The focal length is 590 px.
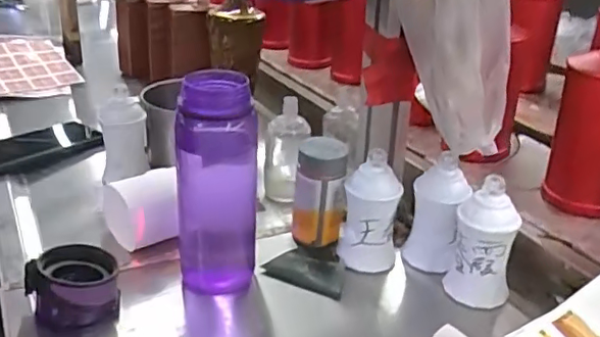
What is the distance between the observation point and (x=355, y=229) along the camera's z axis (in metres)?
0.586

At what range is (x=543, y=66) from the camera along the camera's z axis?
1042 millimetres

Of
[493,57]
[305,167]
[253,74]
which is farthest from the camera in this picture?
[253,74]

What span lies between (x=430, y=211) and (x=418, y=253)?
1.90 inches

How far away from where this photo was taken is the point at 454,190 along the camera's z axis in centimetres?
58.1

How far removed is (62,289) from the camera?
1.579 ft

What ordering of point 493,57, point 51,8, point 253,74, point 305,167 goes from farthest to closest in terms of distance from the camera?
point 51,8
point 253,74
point 305,167
point 493,57

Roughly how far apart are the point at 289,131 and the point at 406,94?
0.466 ft

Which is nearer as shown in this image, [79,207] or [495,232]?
[495,232]

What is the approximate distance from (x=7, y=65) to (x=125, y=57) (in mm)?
260

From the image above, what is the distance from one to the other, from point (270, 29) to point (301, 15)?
7.1 centimetres

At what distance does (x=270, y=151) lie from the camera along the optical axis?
27.43 inches

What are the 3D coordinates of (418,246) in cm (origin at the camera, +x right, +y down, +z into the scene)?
(12.2, 8.0, 61.2)

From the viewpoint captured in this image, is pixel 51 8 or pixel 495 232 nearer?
pixel 495 232

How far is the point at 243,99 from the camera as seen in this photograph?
495 millimetres

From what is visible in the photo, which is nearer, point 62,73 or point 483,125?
point 483,125

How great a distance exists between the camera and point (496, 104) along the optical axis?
1.598 feet

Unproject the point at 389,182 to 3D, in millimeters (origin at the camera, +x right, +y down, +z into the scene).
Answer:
(86, 13, 570)

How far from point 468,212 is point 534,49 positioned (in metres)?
0.576

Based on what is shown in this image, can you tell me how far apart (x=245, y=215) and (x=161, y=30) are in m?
0.593

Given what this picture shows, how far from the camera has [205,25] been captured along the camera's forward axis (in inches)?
39.62

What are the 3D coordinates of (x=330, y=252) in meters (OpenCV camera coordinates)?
(0.031, 0.086, 0.610)

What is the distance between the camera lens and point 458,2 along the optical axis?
0.492 m
